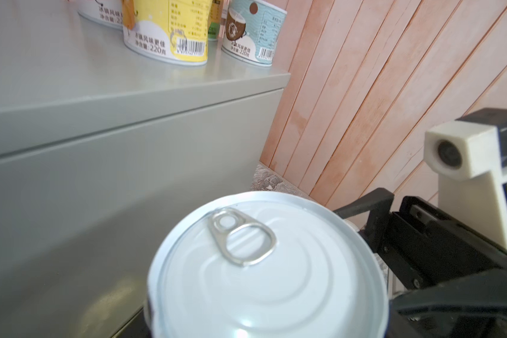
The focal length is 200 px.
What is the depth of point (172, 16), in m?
0.160
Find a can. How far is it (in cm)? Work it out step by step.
Position in the image: (262, 266)
Edge pixels: (151, 264), (377, 264)
Size in the image = 377 - 151 = 226 px
True size ~ 7.5 cm
Depth = focal length * true size / size in the image = 200 * 7.5 / 226 = 6.6 cm
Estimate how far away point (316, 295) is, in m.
0.061
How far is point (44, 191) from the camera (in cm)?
11.0
